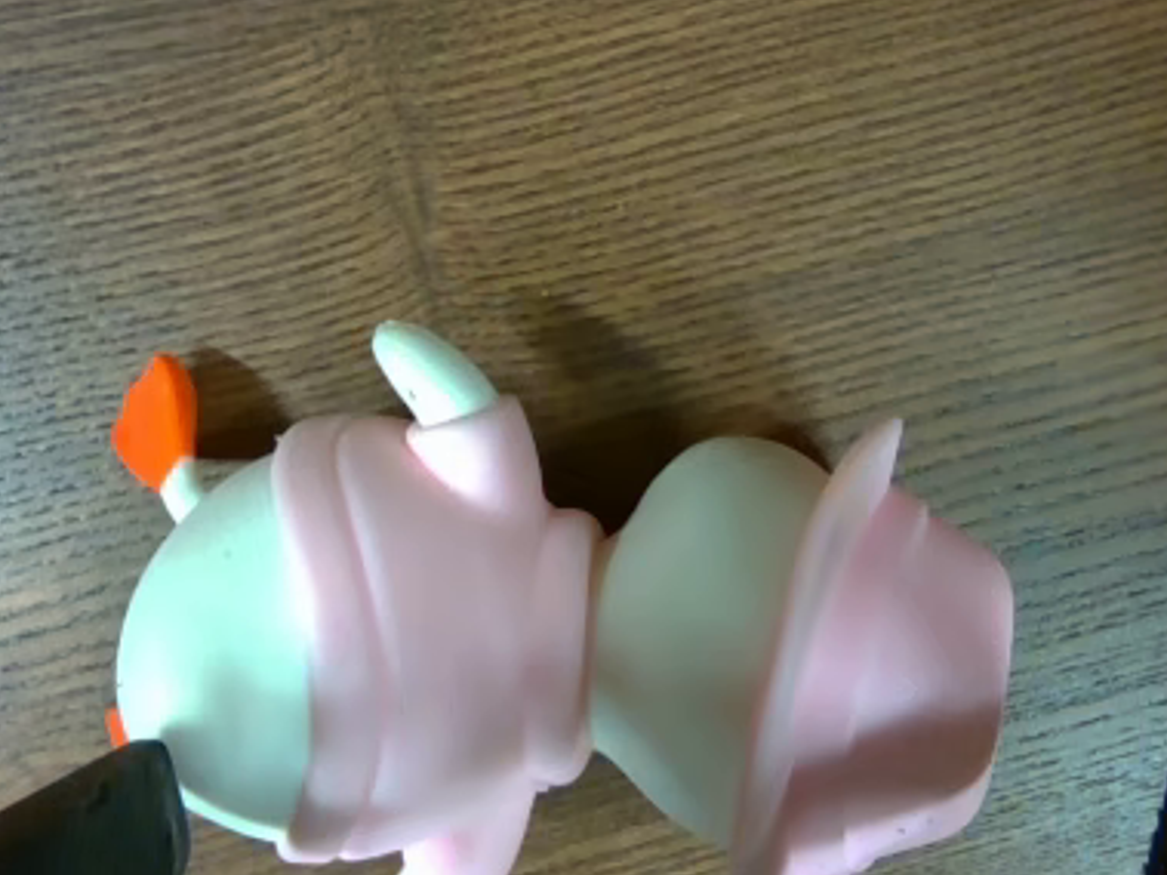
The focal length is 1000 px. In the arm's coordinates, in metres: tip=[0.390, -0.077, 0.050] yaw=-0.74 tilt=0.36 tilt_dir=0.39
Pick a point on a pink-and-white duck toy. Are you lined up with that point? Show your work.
Pink-and-white duck toy: pixel (543, 682)
Spot straight below the gripper: (663, 728)
Error right in the picture ≈ -0.013 m
Error up in the picture ≈ 0.003 m
Picture right, in the arm's axes = (cos(yaw), sin(yaw)) = (cos(-0.74), sin(-0.74)) = (0.738, -0.674)
Picture up, in the arm's axes = (-sin(yaw), cos(yaw)) = (0.674, 0.738)
Move = error right · picture right + error up · picture up = -0.013 · (0.738, -0.674) + 0.003 · (0.674, 0.738) = (-0.008, 0.011) m
New position = tip + move = (0.390, -0.077) + (-0.008, 0.011) = (0.382, -0.066) m
Distance to move = √((-0.008)² + 0.011²) = 0.014 m
Lined up (within 0.02 m)? 0.014 < 0.02, so yes
